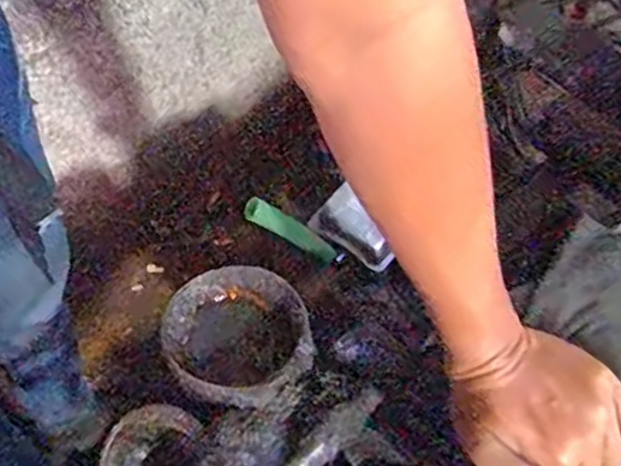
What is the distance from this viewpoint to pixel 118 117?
1129 millimetres

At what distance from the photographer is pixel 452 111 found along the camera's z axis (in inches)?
12.18

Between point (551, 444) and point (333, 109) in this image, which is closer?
point (333, 109)

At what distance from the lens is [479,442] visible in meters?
0.403

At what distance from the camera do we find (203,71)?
3.999 ft

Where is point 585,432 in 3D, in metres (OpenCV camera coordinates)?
(0.154, 0.112, 0.389)

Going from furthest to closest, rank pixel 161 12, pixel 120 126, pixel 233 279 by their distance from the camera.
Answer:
pixel 120 126 > pixel 161 12 > pixel 233 279

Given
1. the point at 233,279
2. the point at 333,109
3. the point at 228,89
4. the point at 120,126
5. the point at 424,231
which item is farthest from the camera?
the point at 228,89

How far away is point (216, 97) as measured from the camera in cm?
128.0

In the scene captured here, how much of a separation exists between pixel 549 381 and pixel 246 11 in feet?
3.007

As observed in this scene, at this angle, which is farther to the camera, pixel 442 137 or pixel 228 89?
pixel 228 89

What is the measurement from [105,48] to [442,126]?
0.812m

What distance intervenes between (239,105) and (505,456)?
39.84 inches

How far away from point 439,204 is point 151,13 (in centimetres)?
82.3

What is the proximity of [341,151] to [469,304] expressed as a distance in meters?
0.112

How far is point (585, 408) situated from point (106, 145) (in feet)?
3.084

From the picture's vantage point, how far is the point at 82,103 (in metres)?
1.045

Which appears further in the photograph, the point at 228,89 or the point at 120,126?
the point at 228,89

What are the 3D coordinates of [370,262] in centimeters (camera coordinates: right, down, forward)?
(5.4, 2.6, 62.0)

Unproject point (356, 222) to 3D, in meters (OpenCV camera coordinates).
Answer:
(0.041, -0.009, 0.616)

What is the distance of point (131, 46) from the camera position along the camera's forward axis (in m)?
1.049

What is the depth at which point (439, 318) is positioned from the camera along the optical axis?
0.403 meters

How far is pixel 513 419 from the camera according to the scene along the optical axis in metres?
0.399
